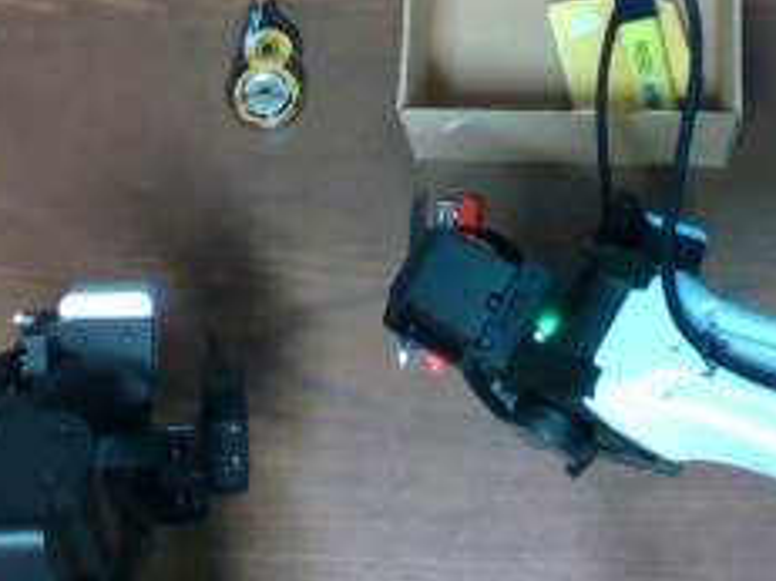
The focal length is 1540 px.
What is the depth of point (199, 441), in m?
0.732
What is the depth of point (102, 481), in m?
0.627
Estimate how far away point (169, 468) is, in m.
0.739
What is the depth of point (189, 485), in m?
0.747
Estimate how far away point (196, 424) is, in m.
0.730
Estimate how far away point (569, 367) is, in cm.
59.9
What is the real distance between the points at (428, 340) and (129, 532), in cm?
15.8
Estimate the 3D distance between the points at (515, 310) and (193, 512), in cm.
21.2
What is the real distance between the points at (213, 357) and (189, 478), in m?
0.066
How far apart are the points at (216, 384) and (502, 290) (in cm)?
17.0
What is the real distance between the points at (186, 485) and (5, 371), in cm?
10.6
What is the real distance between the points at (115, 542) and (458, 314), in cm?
17.2
